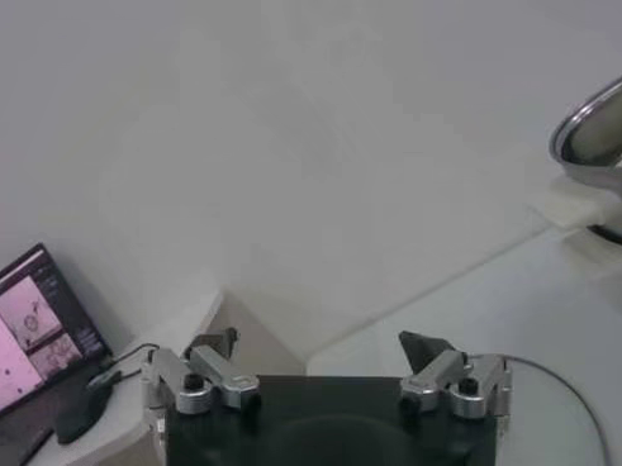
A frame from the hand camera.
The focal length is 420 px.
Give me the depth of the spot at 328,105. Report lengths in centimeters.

65.9 centimeters

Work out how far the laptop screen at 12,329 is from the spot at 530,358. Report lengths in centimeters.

89.3 centimeters

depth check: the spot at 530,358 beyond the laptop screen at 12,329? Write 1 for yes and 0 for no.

0

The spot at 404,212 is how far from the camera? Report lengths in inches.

27.7 inches

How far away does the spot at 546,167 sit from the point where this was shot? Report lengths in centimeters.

67.0 centimeters

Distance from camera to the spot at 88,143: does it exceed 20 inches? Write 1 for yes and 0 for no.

1

